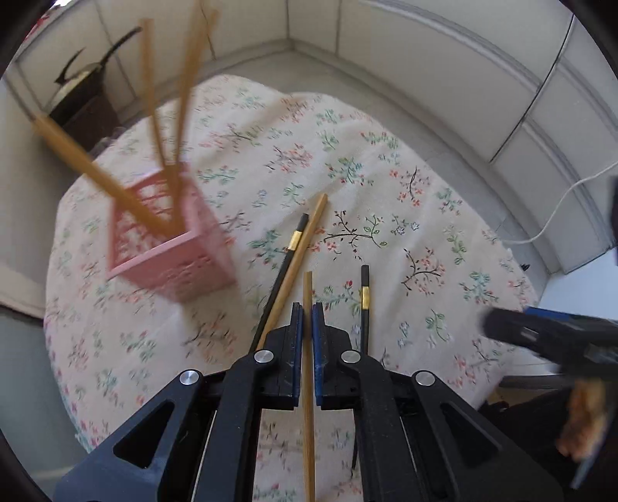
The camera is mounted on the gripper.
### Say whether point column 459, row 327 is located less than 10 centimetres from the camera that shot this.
no

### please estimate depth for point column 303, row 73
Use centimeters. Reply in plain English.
The depth is 82.6 centimetres.

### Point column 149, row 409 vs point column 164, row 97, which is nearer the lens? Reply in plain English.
Point column 149, row 409 is closest.

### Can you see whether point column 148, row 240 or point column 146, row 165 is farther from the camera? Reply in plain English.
Point column 146, row 165 sits farther back.

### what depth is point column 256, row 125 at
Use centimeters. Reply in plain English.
Close to 29.1 centimetres.

